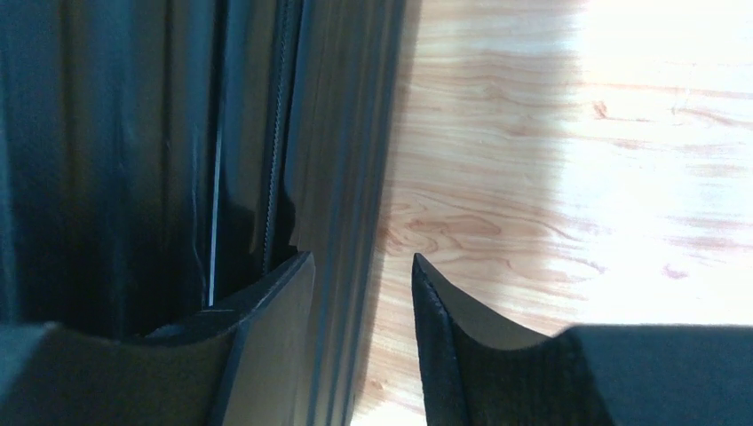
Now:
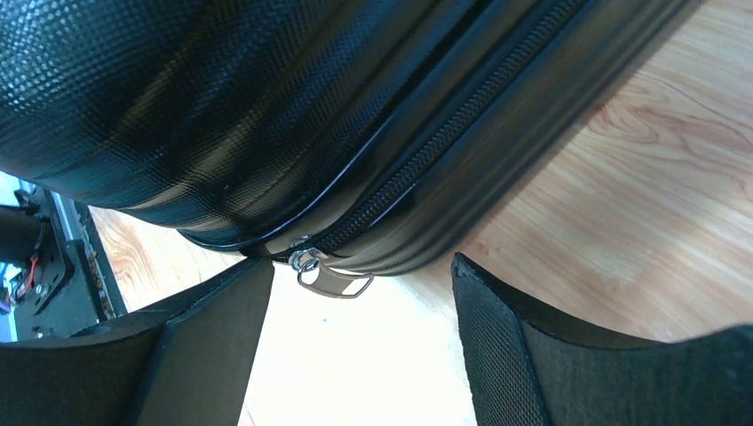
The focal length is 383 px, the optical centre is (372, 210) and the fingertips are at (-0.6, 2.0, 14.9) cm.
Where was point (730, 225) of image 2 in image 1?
[517, 300]
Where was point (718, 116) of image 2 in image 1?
[465, 210]
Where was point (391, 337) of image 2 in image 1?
out of view
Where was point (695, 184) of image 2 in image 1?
[479, 275]
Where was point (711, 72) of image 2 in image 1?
[440, 173]
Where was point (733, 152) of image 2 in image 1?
[489, 237]
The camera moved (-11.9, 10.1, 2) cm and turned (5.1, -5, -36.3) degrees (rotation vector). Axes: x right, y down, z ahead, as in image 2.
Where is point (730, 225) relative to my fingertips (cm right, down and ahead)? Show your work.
Same point in image 1: (517, 300)
Lens distortion: small
Corrected for the turn = (517, 300) rotated by (-5.1, 5, 36.3) degrees = (461, 422)
Shift in x = 461 - 730 = -269 px
Pixels from centre = 461 - 372 = 89 px
Depth = (focal length * move right - pixels from centre * move ahead) / shift = (383 * (-11.9) - 89 * 2) / (-269) = (-4557.7 - 178) / (-269) = -4735.7 / (-269) = 17.6 cm
Right of the camera = (x - centre x) * depth / focal length = (730 - 372) * 17.6 / 383 = 16.5 cm
Down from the camera = (y - centre y) * depth / focal length = (225 - 210) * 17.6 / 383 = 0.7 cm
Offset = (right, down, depth) - fingertips = (16.5, 0.7, 17.6) - (-0.6, 2.0, 14.9) = (17.1, -1.3, 2.7) cm
Between the fingers? no
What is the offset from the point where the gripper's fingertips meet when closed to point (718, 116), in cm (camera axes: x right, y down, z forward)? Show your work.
Same point in image 1: (465, 210)
Lens distortion: small
Corrected for the turn = (465, 210) rotated by (-5.1, 5, 36.3) degrees = (471, 310)
Shift in x = 471 - 718 = -247 px
Pixels from centre = 471 - 372 = 99 px
Depth = (focal length * move right - pixels from centre * move ahead) / shift = (383 * (-11.9) - 99 * 2) / (-247) = (-4557.7 - 198) / (-247) = -4755.7 / (-247) = 19.3 cm
Right of the camera ~ 17.7 cm
Down from the camera ~ -4.8 cm
Offset = (right, down, depth) - fingertips = (17.7, -4.8, 19.3) - (-0.6, 2.0, 14.9) = (18.3, -6.8, 4.4) cm
Between the fingers? no
